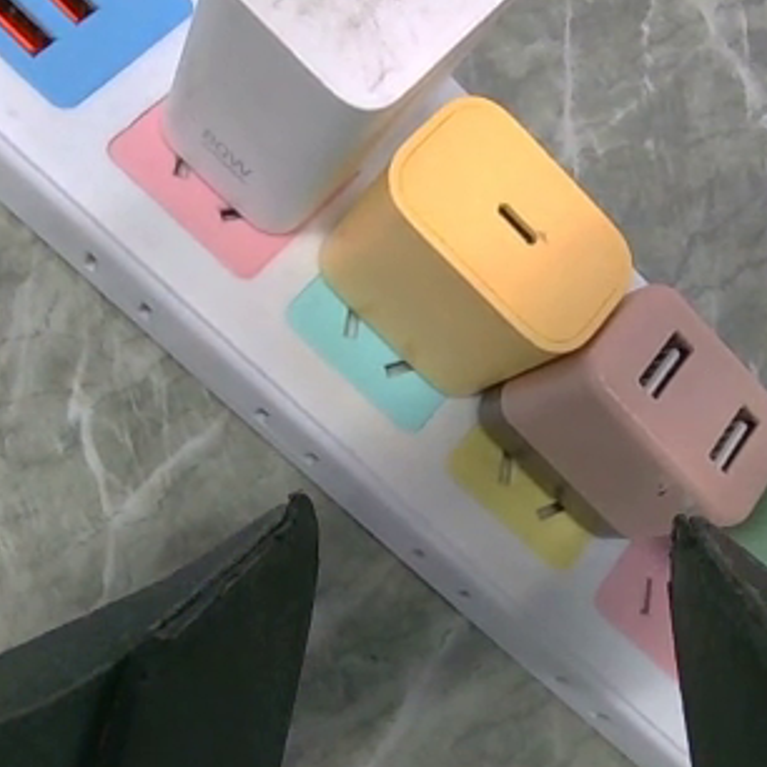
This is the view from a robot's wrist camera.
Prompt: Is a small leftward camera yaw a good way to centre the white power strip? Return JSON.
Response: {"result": "no"}

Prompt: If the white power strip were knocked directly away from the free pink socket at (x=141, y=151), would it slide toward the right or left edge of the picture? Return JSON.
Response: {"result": "right"}

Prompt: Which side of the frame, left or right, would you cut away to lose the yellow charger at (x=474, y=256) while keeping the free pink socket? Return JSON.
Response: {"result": "right"}

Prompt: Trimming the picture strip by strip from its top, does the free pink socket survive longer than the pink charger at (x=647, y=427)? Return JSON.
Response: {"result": "no"}

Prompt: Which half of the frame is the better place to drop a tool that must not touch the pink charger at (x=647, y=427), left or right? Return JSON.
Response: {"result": "left"}

